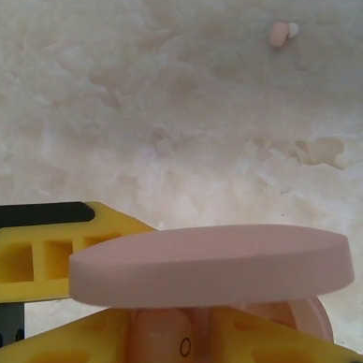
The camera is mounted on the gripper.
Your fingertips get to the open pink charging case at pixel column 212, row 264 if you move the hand 0.006 meters to the right, 0.034 meters up and 0.019 meters back.
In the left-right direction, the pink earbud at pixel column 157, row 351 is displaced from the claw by 0.003 meters to the left.
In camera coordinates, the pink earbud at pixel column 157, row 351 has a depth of 0.080 meters.
